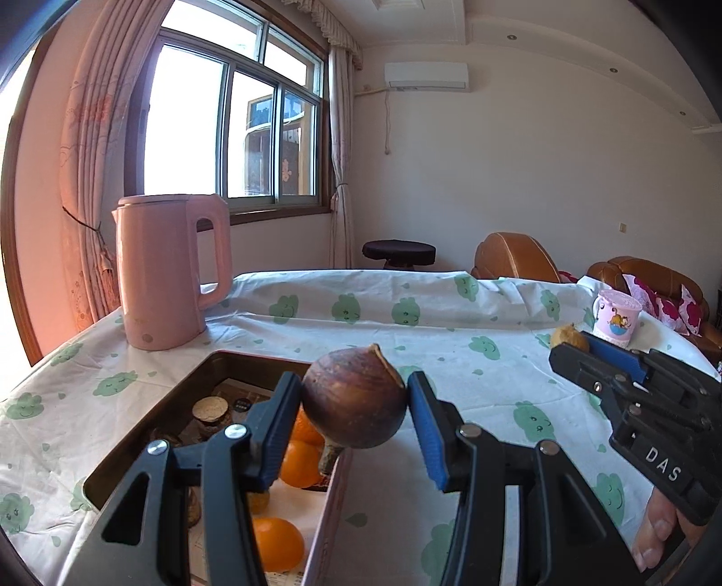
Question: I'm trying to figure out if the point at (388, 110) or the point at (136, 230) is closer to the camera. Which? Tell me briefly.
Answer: Looks like the point at (136, 230).

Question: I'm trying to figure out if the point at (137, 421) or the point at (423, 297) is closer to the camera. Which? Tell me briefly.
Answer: Looks like the point at (137, 421).

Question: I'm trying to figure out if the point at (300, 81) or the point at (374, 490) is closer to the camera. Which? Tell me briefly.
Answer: Looks like the point at (374, 490).

